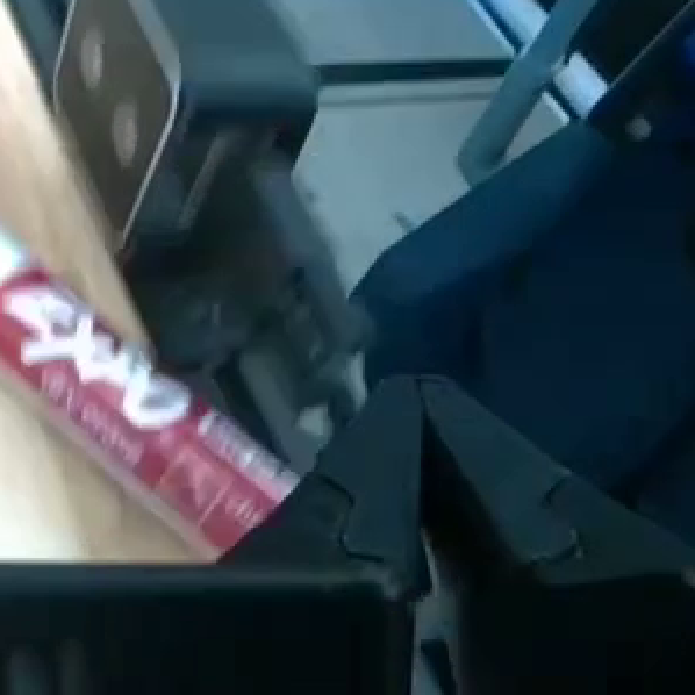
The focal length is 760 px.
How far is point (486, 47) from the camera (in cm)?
176.8
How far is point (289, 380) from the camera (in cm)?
13.0
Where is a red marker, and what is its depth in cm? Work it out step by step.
Position in the image: (45, 347)
Endpoints: (10, 373), (75, 297)
Span in pixels = √((75 − 10)² + (373 − 297)²) = 100 px
Actual span ≈ 1.6 cm
Distance from the camera = focal length × actual span / span in pixels = 760 × 1.6 / 100 = 12.2 cm
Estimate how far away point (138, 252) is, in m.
0.136
